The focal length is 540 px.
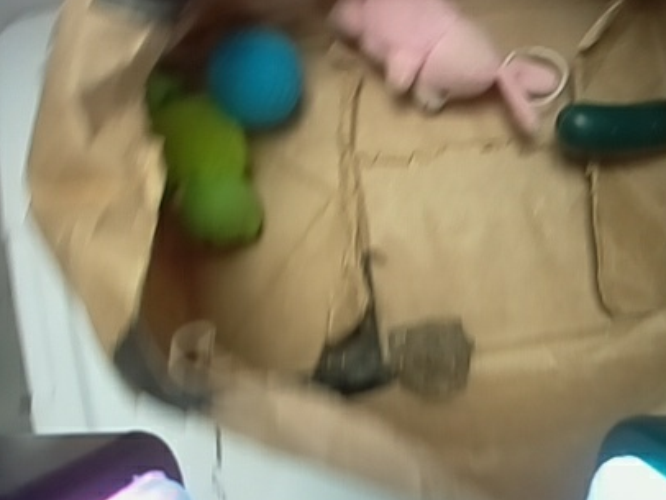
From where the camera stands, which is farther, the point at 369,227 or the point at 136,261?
the point at 369,227

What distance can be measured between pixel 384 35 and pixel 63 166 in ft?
0.455

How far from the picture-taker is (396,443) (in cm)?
12.8

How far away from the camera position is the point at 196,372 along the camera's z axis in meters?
0.134

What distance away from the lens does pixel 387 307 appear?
24.6cm

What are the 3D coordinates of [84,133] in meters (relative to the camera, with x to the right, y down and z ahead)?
(-0.072, -0.034, 0.160)

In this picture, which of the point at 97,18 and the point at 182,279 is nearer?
the point at 97,18

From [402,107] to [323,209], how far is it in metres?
0.060

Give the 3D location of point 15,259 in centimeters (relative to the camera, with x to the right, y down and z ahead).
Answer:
(-15.6, 0.5, 26.9)

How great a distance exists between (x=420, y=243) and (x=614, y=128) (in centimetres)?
9.6

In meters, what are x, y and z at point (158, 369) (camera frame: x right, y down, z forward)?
(-0.043, 0.029, 0.134)

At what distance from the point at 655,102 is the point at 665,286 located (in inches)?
3.29

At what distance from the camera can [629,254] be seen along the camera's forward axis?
23.6 cm

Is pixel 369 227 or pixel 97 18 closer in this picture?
pixel 97 18

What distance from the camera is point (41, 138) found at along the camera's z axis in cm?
16.5

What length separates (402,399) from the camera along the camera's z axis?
237 millimetres

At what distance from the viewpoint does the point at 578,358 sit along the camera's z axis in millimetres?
234

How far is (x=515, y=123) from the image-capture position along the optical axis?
24.9 cm

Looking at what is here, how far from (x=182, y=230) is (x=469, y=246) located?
0.127 m

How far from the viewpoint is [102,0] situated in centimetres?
15.7
